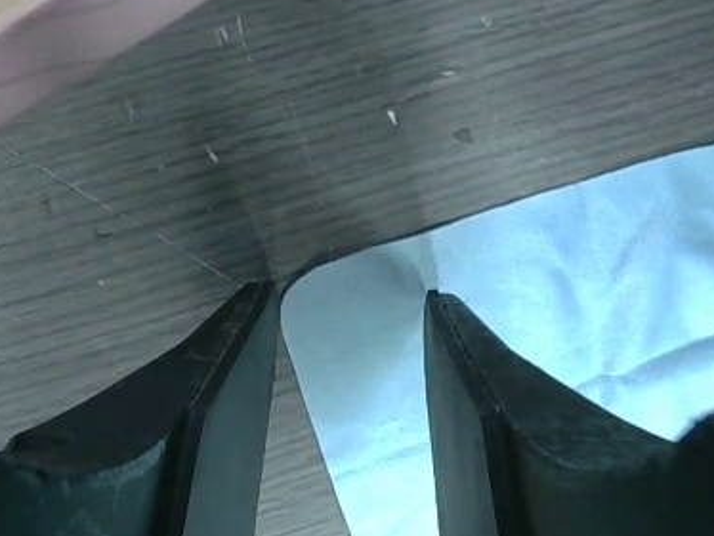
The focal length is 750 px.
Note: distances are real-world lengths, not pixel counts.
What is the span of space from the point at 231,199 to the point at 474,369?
63 millimetres

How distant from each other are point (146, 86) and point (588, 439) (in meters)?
0.10

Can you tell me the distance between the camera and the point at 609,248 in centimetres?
16.2

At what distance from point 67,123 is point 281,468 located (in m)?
0.09

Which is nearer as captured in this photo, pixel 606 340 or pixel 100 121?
pixel 100 121

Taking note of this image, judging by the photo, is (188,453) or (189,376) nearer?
(188,453)

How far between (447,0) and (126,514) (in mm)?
108

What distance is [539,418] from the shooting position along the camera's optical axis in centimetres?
8.4

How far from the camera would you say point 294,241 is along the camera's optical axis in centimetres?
14.8

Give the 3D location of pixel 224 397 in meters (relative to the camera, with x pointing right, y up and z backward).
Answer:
(-0.017, -0.016, -0.095)

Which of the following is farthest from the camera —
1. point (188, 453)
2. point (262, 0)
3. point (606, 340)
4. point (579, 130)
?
point (606, 340)

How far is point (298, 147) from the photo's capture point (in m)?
0.14

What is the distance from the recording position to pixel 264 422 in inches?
5.32

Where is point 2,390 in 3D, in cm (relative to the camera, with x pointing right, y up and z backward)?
(-7.0, -2.4, -14.9)

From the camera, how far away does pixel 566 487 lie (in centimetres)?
5.2

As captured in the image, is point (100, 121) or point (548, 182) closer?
point (100, 121)

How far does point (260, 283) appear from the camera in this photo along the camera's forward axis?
146 millimetres

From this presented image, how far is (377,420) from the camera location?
16.9 cm

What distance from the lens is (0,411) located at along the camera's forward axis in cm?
15.1

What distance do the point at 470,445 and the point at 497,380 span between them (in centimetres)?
1.0

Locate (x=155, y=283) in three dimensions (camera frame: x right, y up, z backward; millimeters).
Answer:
(-39, -3, -146)

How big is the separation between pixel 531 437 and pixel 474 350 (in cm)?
3.2

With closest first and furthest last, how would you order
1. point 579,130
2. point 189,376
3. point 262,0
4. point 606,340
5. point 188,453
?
point 188,453 → point 189,376 → point 262,0 → point 579,130 → point 606,340
